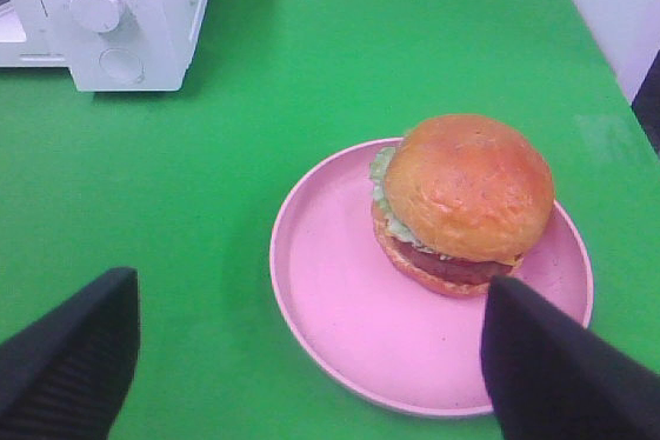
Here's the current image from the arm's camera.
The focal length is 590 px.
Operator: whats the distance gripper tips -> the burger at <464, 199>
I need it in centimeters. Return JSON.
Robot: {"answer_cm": 22.7}
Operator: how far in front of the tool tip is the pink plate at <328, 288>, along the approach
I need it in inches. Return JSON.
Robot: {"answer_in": 9.4}
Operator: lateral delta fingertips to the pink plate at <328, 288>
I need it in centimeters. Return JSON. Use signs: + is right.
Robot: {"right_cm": 1.3}
